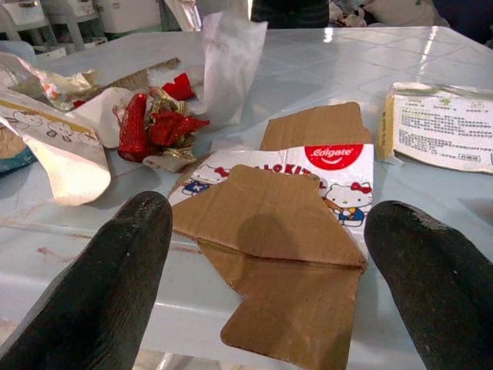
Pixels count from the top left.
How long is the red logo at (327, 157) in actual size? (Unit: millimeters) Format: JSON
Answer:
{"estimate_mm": 30}
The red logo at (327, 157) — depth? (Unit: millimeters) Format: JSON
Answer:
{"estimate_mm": 190}
